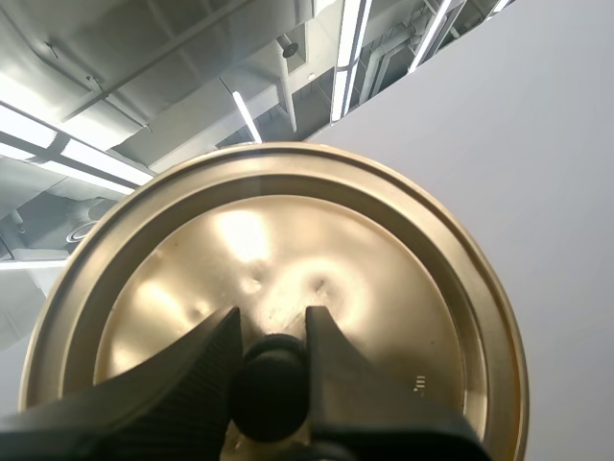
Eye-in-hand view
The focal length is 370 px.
* **lens-to-spot at pixel (62, 166) distance:** 0.256 m
* **camera depth of the spot at pixel (355, 44):** 0.309 m
* **the spot at pixel (515, 279) distance from lens:** 0.200 m
* **depth order the spot at pixel (595, 73) vs the spot at pixel (291, 90) - farther:** The spot at pixel (291, 90)
* **the spot at pixel (56, 57) range from camera:** 0.225 m
* **lens-to-spot at pixel (91, 36) distance:** 0.225 m
* **the spot at pixel (62, 166)–the spot at pixel (595, 73) distance:** 0.336 m
* **d(the spot at pixel (91, 36), the spot at pixel (355, 44)):** 0.193 m
